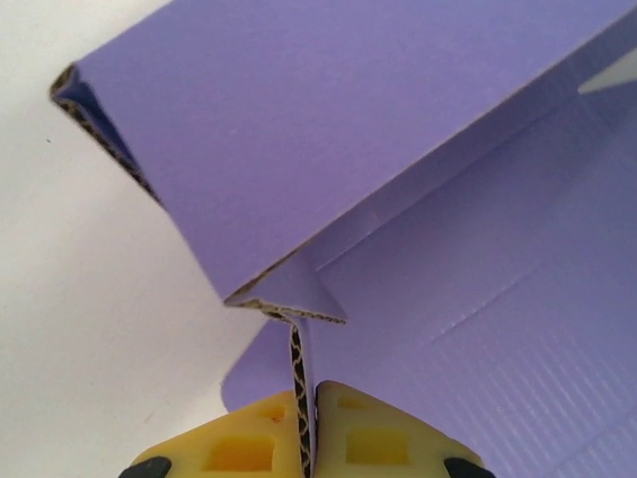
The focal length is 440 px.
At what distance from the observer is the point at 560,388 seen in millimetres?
160

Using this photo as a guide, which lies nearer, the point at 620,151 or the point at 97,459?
the point at 97,459

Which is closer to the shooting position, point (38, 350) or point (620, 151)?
point (38, 350)

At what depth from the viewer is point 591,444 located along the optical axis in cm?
15.8

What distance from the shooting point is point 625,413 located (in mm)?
161

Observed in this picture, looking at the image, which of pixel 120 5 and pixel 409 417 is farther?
pixel 120 5

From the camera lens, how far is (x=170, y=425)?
150 mm

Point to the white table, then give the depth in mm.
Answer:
[50, 315], 151 mm

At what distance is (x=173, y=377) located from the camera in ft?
0.50

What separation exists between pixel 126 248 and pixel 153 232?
0.01 meters

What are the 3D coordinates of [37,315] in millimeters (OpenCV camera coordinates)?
(-99, 27, 151)

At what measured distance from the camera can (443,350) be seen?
6.25 inches

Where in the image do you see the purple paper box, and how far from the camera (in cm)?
(422, 203), 16.3 cm

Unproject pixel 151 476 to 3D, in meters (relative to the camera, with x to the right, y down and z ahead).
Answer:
(-0.023, 0.032, 0.058)

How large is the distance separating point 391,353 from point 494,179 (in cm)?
7.4

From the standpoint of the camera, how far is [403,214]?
6.39 inches

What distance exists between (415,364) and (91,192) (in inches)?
5.18

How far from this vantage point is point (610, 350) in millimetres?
163
